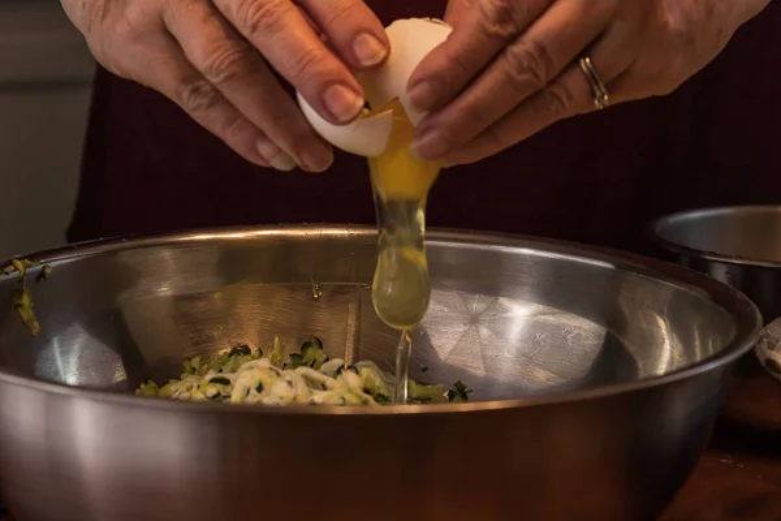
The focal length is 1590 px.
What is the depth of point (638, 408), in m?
0.520
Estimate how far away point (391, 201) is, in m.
0.596
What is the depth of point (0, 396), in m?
0.523
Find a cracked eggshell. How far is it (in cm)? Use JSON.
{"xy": [383, 87], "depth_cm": 56.0}
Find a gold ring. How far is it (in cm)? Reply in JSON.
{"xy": [595, 84], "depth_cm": 58.0}
